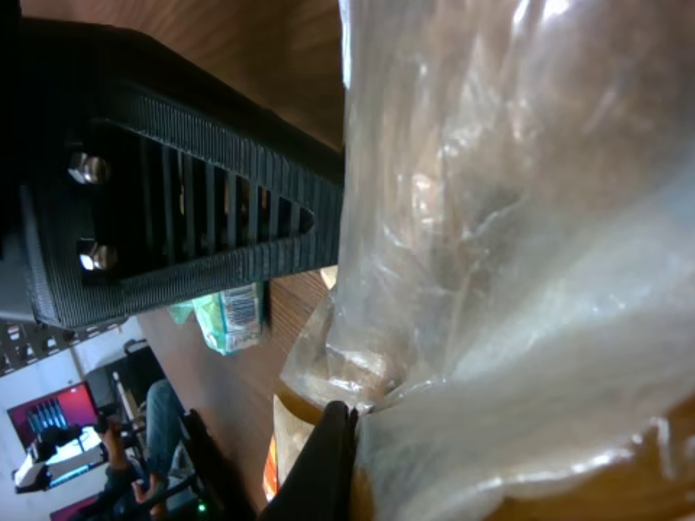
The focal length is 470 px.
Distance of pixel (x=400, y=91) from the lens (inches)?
4.5 in

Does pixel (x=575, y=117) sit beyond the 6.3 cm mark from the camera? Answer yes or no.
yes

